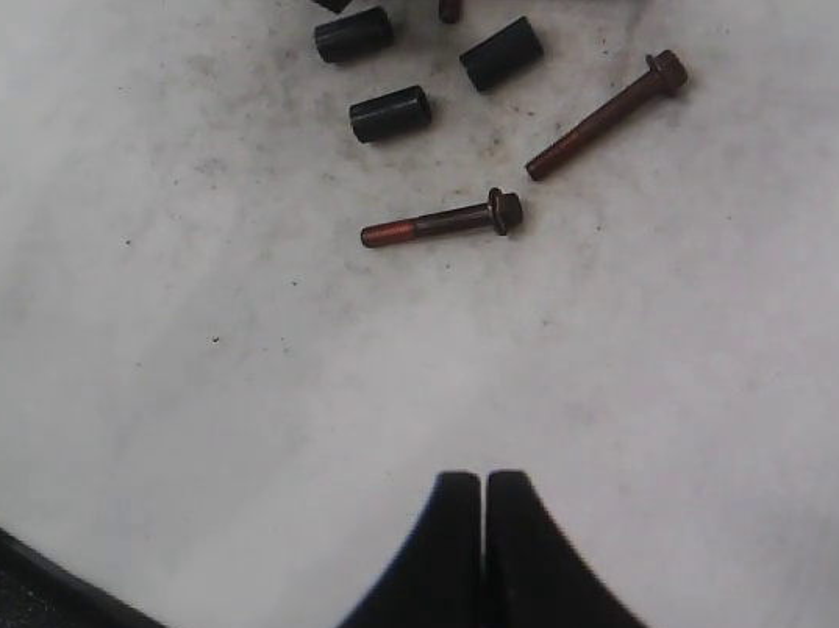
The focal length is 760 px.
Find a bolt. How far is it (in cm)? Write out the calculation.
Pixel: (666, 75)
Edge pixels: (552, 172), (678, 59)
Size in pixels = √((678 − 552)² + (172 − 59)²) = 169 px
Actual size ≈ 6.7 cm
Distance from the camera = focal length × actual size ÷ size in pixels = 760 × 6.7 ÷ 169 = 30.1 cm
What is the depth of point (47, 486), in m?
0.377
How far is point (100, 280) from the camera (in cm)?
39.3
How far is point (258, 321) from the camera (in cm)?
36.0
